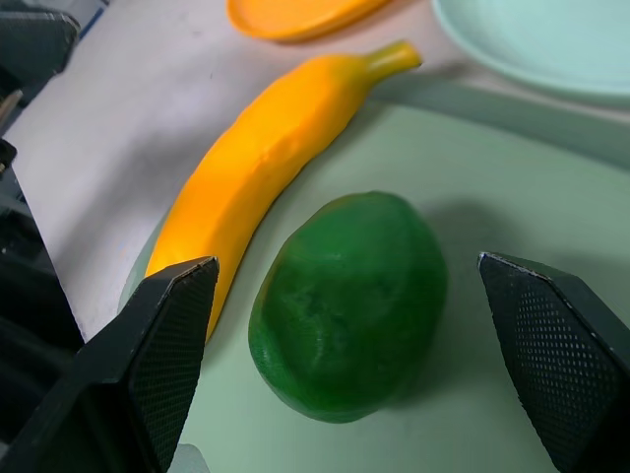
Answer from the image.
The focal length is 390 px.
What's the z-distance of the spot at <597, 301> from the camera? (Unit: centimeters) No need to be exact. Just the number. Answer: 7
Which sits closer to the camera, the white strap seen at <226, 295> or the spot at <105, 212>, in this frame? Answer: no white strap visible
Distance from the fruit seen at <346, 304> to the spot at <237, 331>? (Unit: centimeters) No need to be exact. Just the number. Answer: 8
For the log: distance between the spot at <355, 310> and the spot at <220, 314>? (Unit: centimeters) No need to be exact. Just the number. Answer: 9
